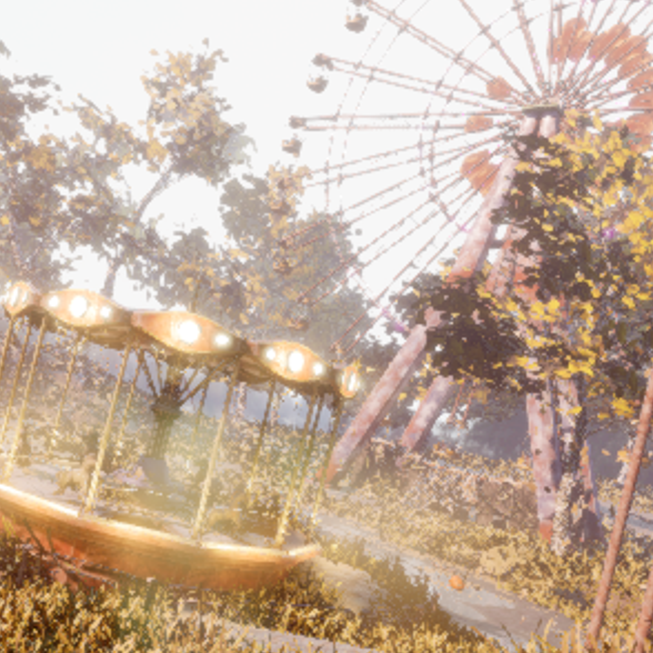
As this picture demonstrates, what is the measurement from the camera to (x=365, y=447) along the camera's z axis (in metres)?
50.6

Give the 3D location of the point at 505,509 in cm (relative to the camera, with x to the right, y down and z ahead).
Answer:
(1034, 1141, 4494)

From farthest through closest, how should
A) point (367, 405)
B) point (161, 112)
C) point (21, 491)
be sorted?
point (161, 112), point (367, 405), point (21, 491)

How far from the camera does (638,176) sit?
3202 cm

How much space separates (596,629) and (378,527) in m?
24.0

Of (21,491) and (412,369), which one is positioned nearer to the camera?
(21,491)

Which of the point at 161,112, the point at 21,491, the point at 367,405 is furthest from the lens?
the point at 161,112

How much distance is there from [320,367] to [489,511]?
35.5m

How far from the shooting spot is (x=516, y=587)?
2781 centimetres

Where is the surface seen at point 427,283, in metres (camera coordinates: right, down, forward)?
(7.53, -3.10, 61.23)

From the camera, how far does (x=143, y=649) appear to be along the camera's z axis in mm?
6060

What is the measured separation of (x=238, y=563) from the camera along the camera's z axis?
12.3 meters

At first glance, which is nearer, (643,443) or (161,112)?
(643,443)

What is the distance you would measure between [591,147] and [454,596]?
63.4 feet

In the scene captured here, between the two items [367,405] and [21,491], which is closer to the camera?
[21,491]

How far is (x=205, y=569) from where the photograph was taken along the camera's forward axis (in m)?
12.2

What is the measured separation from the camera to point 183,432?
63.9 metres

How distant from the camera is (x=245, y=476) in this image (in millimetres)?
37780

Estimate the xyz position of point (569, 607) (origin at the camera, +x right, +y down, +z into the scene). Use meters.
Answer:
(8.73, 10.64, 27.69)

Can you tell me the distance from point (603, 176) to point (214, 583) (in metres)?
25.1

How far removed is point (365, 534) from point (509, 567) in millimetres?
6233

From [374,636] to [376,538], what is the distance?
20.9 m

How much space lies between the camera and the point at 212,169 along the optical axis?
222ft
